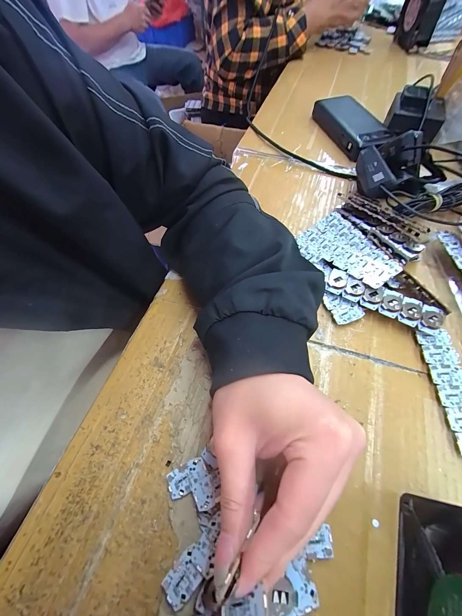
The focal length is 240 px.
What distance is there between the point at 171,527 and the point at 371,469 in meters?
0.152

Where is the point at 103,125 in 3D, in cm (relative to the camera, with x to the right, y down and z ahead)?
(-9.1, -13.0, 17.4)

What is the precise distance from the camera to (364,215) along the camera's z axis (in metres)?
0.301

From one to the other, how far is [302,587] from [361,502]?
0.211ft

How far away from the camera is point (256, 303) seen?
0.172 m

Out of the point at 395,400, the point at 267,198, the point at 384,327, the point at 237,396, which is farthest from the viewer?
the point at 267,198

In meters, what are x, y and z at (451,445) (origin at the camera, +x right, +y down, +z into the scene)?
(0.172, 0.107, 0.190)

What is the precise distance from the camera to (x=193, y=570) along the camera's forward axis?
0.507 ft

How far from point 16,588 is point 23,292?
193mm

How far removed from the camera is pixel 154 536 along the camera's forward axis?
0.551 feet

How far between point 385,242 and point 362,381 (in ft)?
0.518

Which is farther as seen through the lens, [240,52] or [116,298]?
[240,52]

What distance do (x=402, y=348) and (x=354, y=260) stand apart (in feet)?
0.327

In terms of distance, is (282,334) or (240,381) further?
(282,334)

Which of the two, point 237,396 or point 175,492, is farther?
point 175,492

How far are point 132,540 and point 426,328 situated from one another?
29.3cm

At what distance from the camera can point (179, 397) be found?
0.215m

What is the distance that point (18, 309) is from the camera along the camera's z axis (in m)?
0.171

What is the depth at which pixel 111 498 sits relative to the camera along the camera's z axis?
180 mm

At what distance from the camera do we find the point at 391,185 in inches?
11.68

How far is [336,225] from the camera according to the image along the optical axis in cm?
29.3

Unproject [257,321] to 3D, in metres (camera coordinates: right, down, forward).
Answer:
(0.018, 0.009, 0.168)

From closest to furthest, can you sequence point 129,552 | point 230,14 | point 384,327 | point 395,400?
point 129,552, point 395,400, point 384,327, point 230,14
